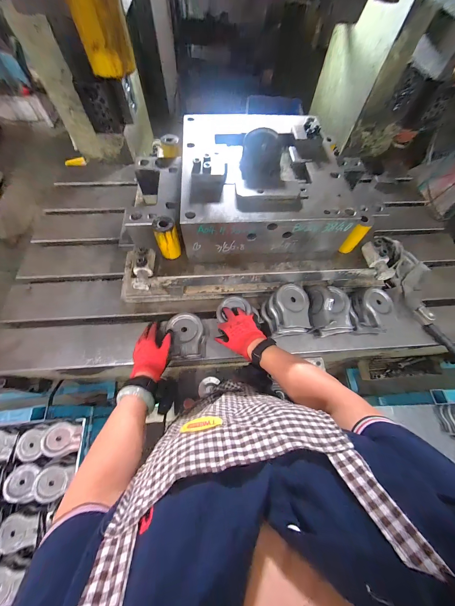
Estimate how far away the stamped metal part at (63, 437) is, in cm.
70.6
